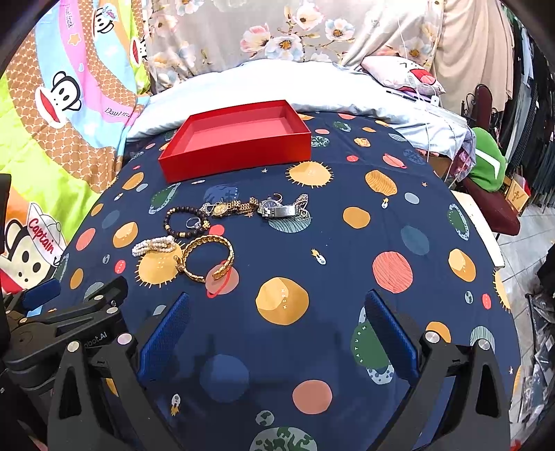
distance from camera to the gold watch near [229, 207] ... 26 cm.
spatial distance the silver watch near [281, 209] to the white pillow near [278, 83] ... 70 cm.
the white pillow near [278, 83] camera distance ... 68 cm.
d(the gold watch near [229, 207], pixel [406, 278]) ... 22 cm.
measured depth of the silver watch near [281, 209] ... 25 cm.
point-to-point distance pixel [323, 75]–pixel [352, 193] ... 95 cm.
depth of pixel [406, 278] ... 19 cm.
distance from camera to pixel [323, 75] ... 85 cm.
